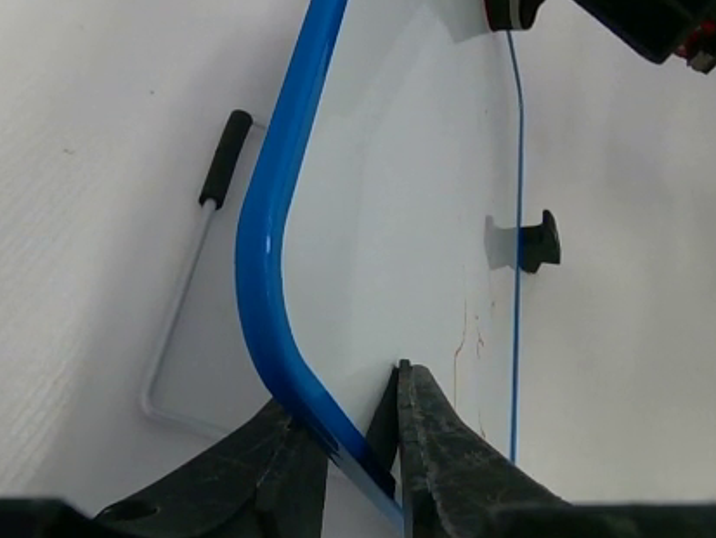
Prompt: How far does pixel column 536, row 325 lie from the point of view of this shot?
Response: 13.9 inches

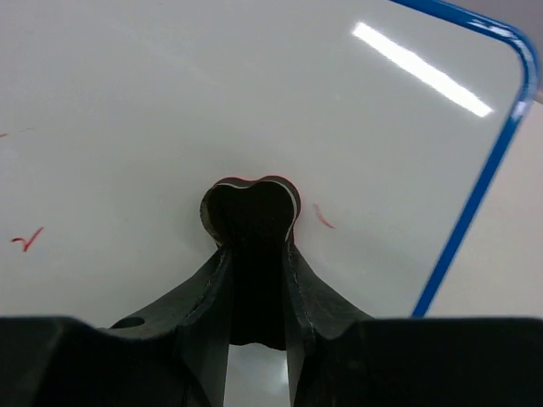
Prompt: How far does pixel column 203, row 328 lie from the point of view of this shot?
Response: 3.1 inches

